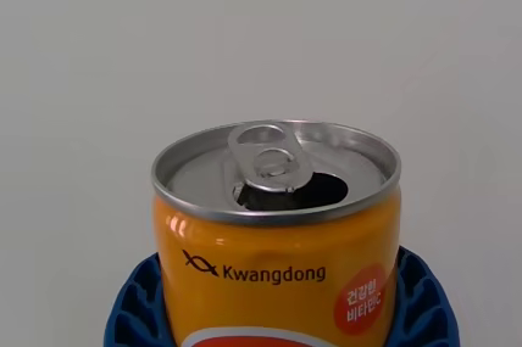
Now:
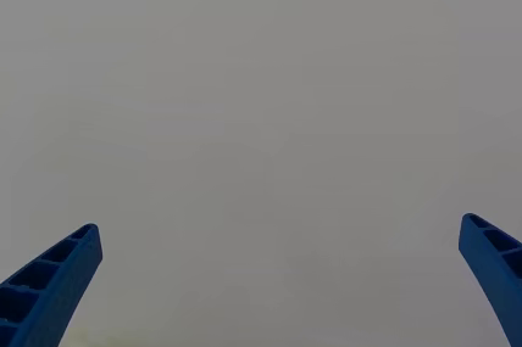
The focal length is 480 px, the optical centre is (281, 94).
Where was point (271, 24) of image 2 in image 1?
[236, 6]
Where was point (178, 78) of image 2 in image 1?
[143, 82]
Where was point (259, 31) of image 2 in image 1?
[223, 15]
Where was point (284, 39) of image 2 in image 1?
[253, 19]
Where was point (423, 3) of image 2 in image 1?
out of view
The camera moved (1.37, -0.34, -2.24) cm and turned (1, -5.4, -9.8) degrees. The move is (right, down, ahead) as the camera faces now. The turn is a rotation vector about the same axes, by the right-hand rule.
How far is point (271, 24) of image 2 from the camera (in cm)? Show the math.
Match in image 1: (236, 6)
Lens distortion: small
With the camera's turn undone = (236, 6) rotated by (-1, 5.4, 9.8) degrees = (296, 12)
Shift in x = 296 - 271 = 25 px
Pixels from centre = 296 - 281 = 15 px
Depth = (focal length * move right - pixels from centre * move ahead) / shift = (480 * 1.37 - 15 * (-2.24)) / 25 = (657.6 - (-33.6)) / 25 = 691.2 / 25 = 27.6 cm
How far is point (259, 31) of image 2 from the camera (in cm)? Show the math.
Match in image 1: (223, 15)
Lens distortion: small
With the camera's turn undone = (223, 15) rotated by (-1, 5.4, 9.8) degrees = (282, 19)
Shift in x = 282 - 259 = 23 px
Pixels from centre = 282 - 281 = 1 px
Depth = (focal length * move right - pixels from centre * move ahead) / shift = (480 * 1.37 - 1 * (-2.24)) / 23 = (657.6 - (-2.24)) / 23 = 659.84 / 23 = 28.7 cm
